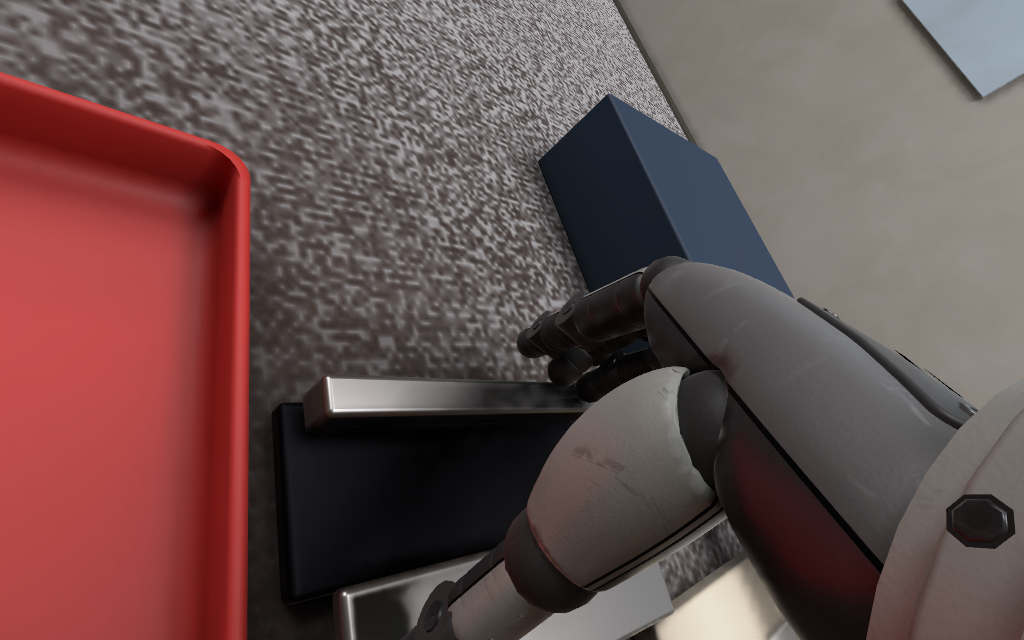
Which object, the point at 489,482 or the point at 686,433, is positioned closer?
the point at 686,433

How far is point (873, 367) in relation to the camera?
0.064 m

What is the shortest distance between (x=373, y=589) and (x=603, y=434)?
7.4cm

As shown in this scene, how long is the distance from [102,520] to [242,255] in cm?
6.6

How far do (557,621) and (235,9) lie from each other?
25.5 cm

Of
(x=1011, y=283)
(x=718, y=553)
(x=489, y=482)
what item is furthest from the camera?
(x=1011, y=283)

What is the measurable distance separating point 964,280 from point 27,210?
3.192 metres

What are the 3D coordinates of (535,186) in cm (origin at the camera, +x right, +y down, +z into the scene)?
(1.4, -7.9, 30.4)

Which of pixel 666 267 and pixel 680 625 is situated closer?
pixel 666 267

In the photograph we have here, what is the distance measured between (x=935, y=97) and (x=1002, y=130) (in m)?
0.327

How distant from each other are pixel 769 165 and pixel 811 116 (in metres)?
0.320

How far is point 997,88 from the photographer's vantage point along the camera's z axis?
2.312 metres

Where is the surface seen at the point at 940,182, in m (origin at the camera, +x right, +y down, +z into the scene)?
(2.073, -0.665, 2.468)

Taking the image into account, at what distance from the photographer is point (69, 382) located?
0.114 metres

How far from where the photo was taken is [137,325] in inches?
5.04

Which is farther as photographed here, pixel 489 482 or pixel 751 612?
pixel 751 612

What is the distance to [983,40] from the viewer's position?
234.8cm

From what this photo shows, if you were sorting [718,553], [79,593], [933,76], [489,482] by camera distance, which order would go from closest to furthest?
[79,593]
[489,482]
[718,553]
[933,76]

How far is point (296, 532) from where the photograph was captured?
12.6 centimetres

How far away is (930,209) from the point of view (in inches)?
98.09

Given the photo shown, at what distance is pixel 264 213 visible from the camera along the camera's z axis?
0.172 meters

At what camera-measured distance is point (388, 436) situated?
155 mm

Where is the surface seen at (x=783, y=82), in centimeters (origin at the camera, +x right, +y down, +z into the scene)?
(159.3, -139.4, 299.5)
